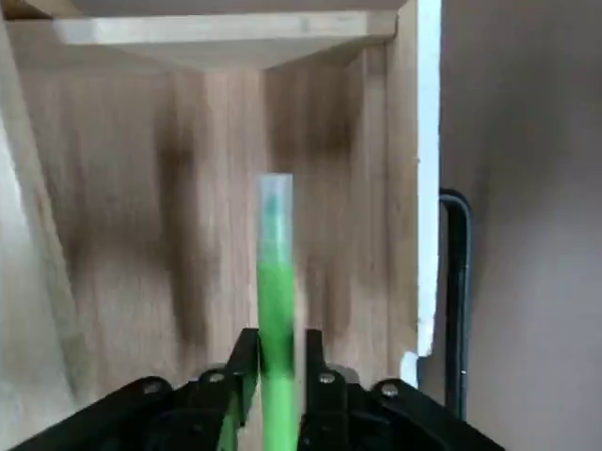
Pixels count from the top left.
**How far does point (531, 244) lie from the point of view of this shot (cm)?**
around 34.8 centimetres

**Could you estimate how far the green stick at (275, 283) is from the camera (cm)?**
around 13.9 centimetres

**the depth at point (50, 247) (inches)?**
around 4.9 inches

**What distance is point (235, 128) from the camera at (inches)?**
around 7.5 inches

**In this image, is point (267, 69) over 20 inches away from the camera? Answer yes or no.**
no

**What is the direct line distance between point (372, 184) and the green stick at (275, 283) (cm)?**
around 6.8 centimetres

